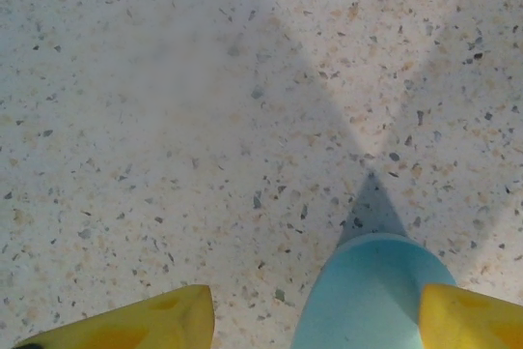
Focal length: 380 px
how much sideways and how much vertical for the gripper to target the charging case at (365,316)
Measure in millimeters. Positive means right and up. [+13, -5]
